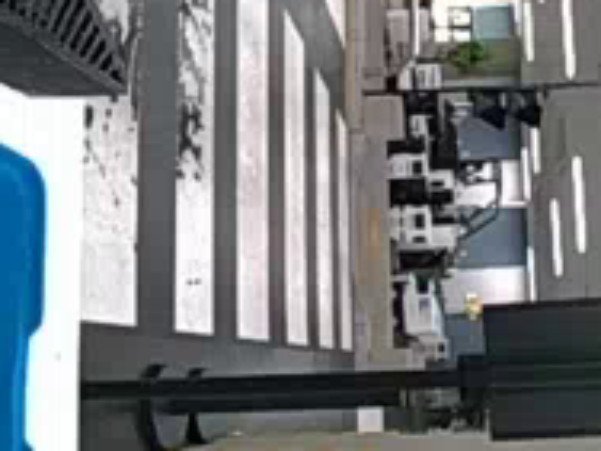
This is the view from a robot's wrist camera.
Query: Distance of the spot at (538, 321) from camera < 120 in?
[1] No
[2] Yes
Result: [2]
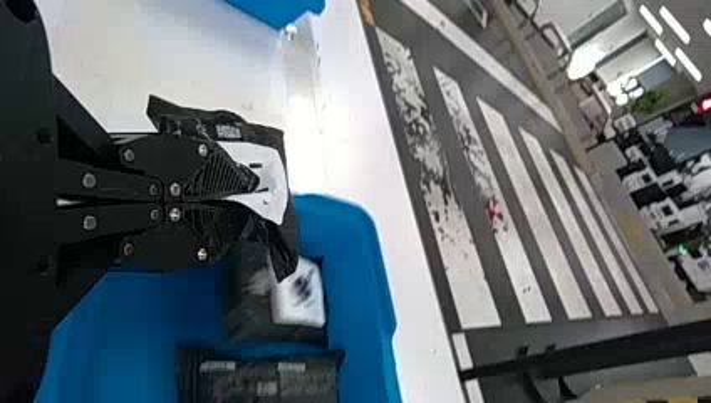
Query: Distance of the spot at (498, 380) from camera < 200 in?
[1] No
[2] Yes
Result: [2]
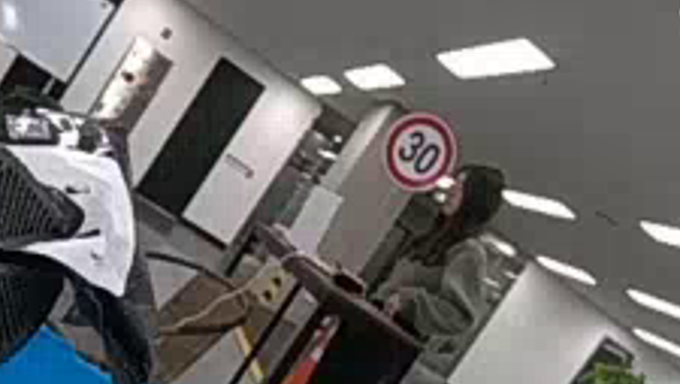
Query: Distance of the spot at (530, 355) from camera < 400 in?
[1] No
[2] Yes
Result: [2]
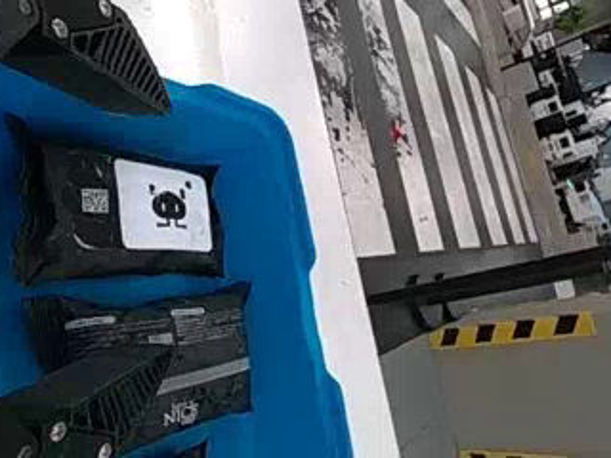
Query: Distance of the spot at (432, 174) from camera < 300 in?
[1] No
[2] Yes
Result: [2]
